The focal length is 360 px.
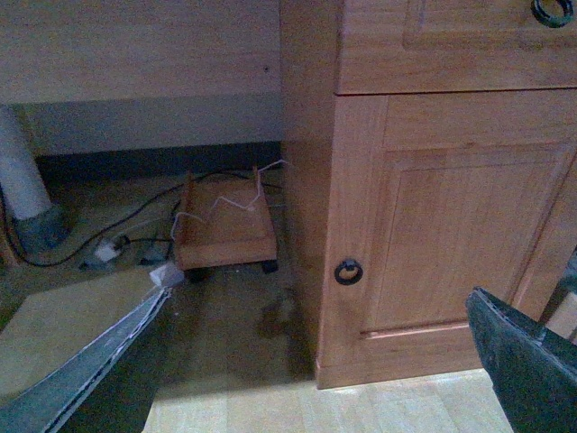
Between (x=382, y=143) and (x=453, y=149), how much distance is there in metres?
0.09

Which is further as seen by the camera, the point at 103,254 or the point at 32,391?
the point at 103,254

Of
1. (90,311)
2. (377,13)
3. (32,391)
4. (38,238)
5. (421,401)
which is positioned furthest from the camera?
(38,238)

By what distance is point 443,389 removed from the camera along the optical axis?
669mm

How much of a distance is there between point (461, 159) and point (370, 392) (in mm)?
467

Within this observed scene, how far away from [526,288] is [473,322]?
0.56 meters

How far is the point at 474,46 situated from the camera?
36.1 centimetres

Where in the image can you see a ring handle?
(349, 271)

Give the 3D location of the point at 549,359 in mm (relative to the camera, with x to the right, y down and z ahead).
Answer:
(53, 28, 73)

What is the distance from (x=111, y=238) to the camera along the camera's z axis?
1.15 m

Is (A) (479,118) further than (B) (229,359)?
No

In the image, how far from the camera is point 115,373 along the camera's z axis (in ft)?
0.24

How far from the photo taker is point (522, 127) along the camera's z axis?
0.41 m

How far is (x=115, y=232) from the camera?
1.19m

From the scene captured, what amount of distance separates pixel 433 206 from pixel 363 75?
188mm

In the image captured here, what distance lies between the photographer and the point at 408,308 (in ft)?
1.78

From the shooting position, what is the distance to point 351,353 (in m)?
0.57

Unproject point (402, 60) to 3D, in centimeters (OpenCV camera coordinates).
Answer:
(11.4, -16.1, 35.8)
